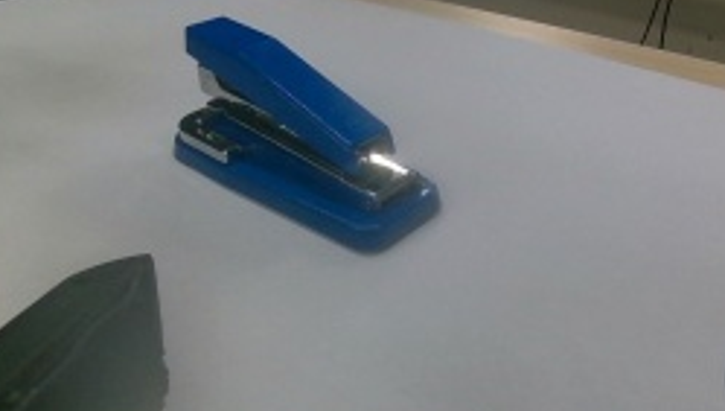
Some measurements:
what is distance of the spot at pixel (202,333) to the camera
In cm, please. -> Around 21.3 centimetres.
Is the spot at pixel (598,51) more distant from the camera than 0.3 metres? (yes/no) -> Yes.
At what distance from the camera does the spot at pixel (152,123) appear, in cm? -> Around 34.5 centimetres.
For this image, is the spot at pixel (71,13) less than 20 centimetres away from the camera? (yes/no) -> No.
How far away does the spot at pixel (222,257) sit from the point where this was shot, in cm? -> Around 24.8 centimetres.
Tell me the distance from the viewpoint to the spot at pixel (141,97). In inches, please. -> Around 14.7 inches.
